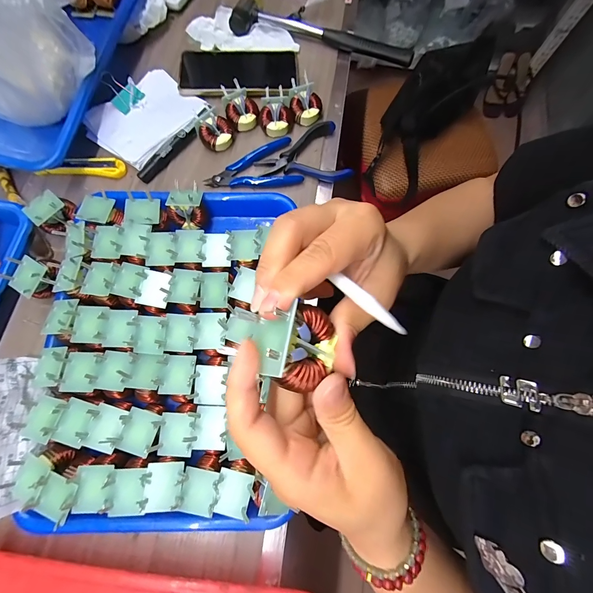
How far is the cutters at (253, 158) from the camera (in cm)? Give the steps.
Opposite edges: (204, 184), (303, 177)
Real span parallel to the image plane ≈ 12.6 cm
Span in pixels = √((303 − 204)² + (184 − 177)²) = 99 px
Focal length ≈ 290 px
Depth = focal length × real span ÷ span in pixels = 290 × 12.6 ÷ 99 = 36.9 cm
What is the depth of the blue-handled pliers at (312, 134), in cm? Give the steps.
Opposite edges: (261, 175), (353, 174)
Real span parallel to the image plane ≈ 11.8 cm
Span in pixels = √((353 − 261)² + (175 − 174)²) = 92 px
Depth = focal length × real span ÷ span in pixels = 290 × 11.8 ÷ 92 = 37.2 cm
